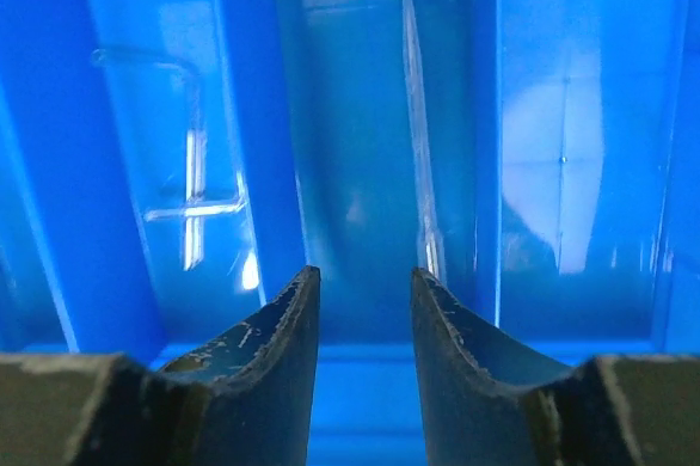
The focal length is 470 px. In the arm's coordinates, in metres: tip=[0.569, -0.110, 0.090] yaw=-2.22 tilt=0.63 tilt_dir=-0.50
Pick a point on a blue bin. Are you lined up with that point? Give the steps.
Blue bin: pixel (202, 186)
Spot straight below the gripper: (385, 223)
Gap right in the image ≈ -0.085 m
Gap up in the image ≈ 0.017 m
Image right, in the arm's axes = (cos(yaw), sin(yaw)) = (cos(-2.22), sin(-2.22)) = (-0.605, -0.797)
Image up, in the arm's axes = (-sin(yaw), cos(yaw)) = (0.797, -0.605)
Move = gap right × image right + gap up × image up = -0.085 × (-0.605, -0.797) + 0.017 × (0.797, -0.605) = (0.065, 0.057) m
Target = tip + move = (0.569, -0.110) + (0.065, 0.057) = (0.634, -0.053) m
Distance to move = √(0.065² + 0.057²) = 0.086 m
Lined up (within 0.02 m)? 0.086 ≥ 0.02, so no
